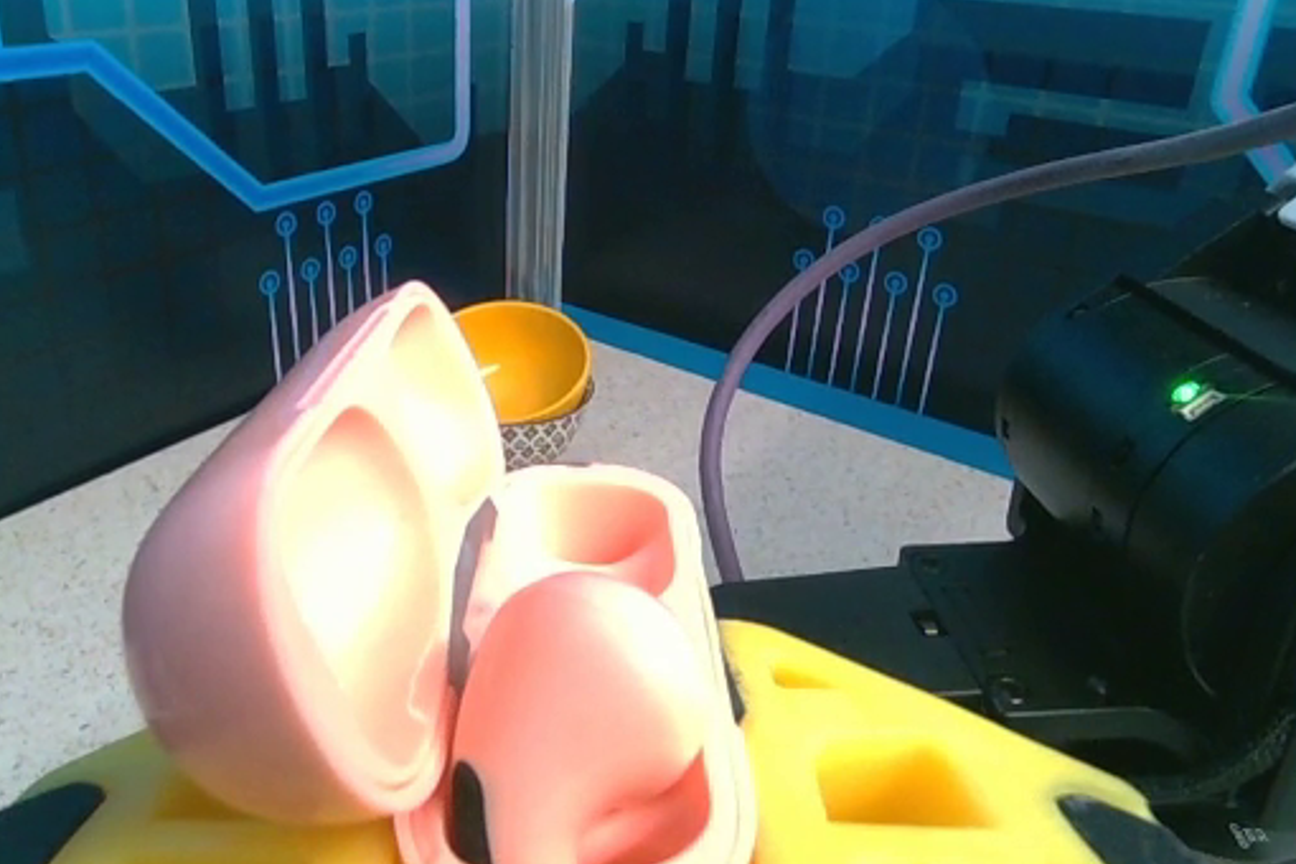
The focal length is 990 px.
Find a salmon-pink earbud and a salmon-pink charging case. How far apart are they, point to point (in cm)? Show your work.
Salmon-pink earbud: at (580, 722), depth: about 5.8 cm
Salmon-pink charging case: at (288, 608), depth: about 4.8 cm
Gap in the image plane: about 1.7 cm
Depth gap = 5.8 - 4.8 = 1.0 cm
Straight-line distance = sqrt(gap in the image plane^2 + depth gap^2) = sqrt(1.7^2 + 1.0^2) = 2.0 cm
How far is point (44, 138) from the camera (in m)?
0.547
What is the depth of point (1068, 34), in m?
0.619
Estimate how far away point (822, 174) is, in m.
0.745
